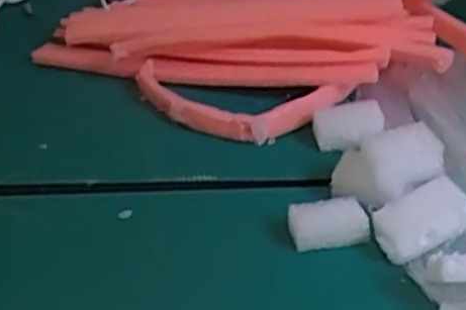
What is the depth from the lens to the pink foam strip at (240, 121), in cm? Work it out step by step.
Edges: (136, 75), (340, 101)
Real size across the line of sight: about 16.4 cm
Size in pixels = sqrt((340 - 136)^2 + (101 - 75)^2) = 206 px
Focal length: about 740 px
Depth = focal length * real size / size in pixels = 740 * 16.4 / 206 = 58.9 cm
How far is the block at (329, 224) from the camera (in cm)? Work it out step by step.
Edges: (288, 229), (368, 218)
Real size across the line of sight: about 5.2 cm
Size in pixels = sqrt((368 - 288)^2 + (229 - 218)^2) = 81 px
Depth = focal length * real size / size in pixels = 740 * 5.2 / 81 = 47.5 cm
